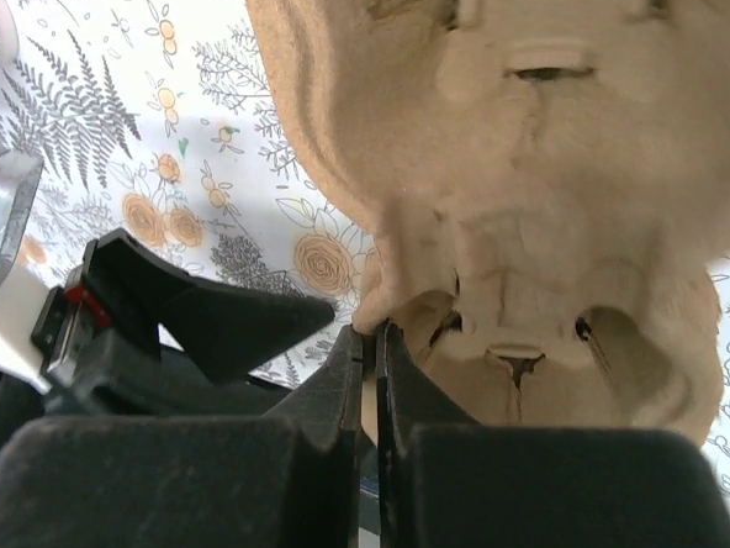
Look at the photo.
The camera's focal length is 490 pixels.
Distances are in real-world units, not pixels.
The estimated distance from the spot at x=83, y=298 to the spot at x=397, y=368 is 14.5 cm.
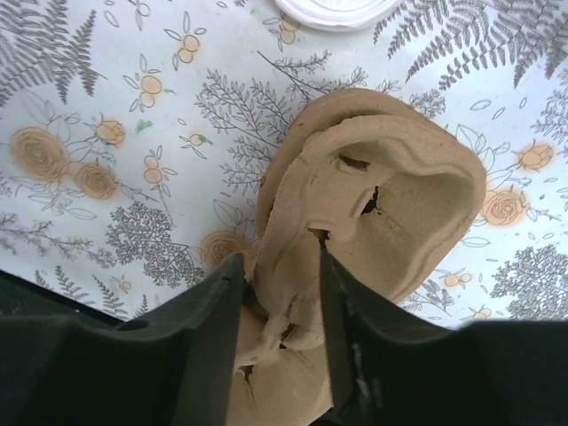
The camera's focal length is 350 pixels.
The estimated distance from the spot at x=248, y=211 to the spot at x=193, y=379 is 19.1 cm.
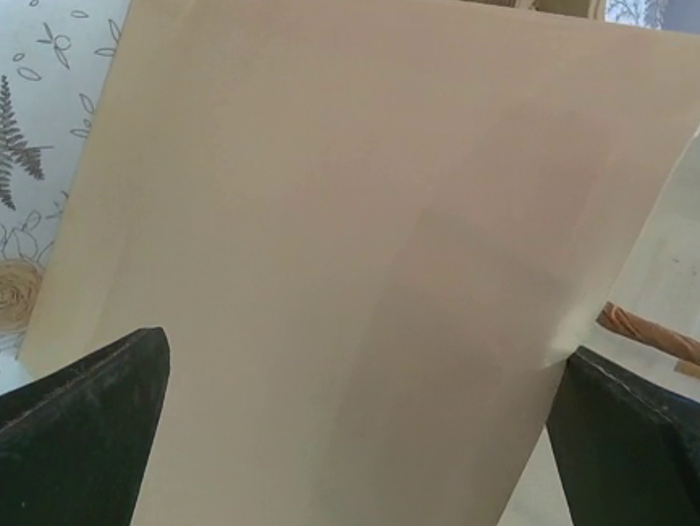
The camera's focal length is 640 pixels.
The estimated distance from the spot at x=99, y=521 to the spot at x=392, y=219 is 9.5 cm.
